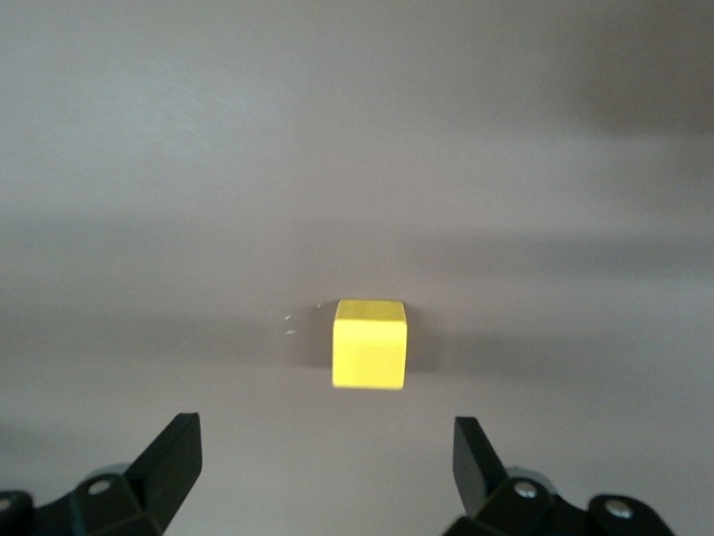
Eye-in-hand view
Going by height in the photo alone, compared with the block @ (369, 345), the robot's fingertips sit lower.
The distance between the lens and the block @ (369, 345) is 0.29 meters.
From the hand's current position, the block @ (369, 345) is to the right.
